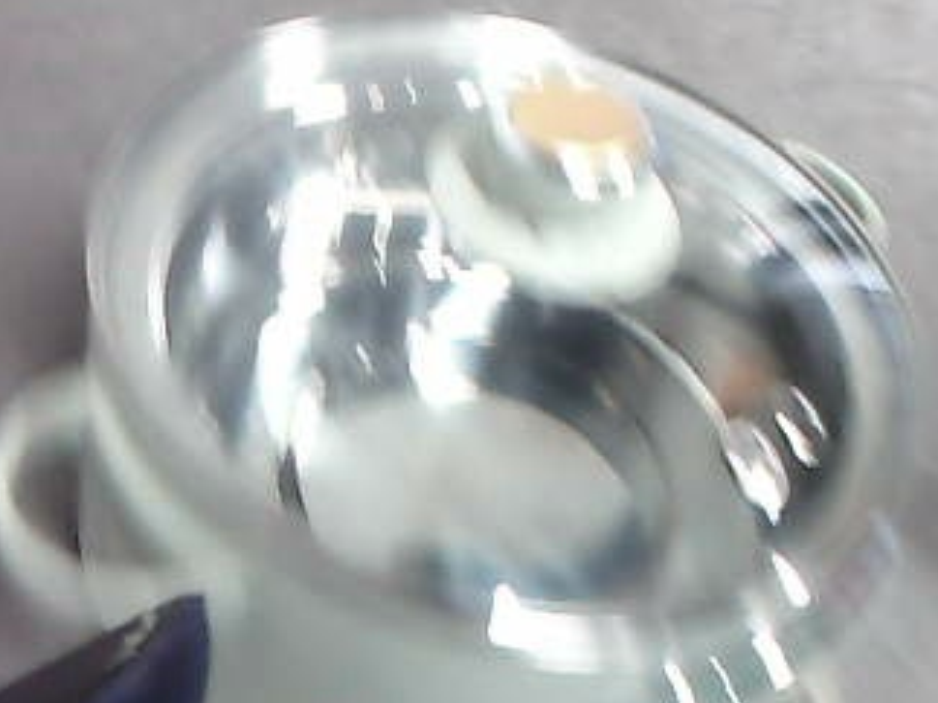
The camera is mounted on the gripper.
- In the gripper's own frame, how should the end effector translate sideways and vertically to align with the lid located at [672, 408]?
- right 0.5 centimetres, down 10.9 centimetres
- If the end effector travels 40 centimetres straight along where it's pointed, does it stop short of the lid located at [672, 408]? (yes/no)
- no
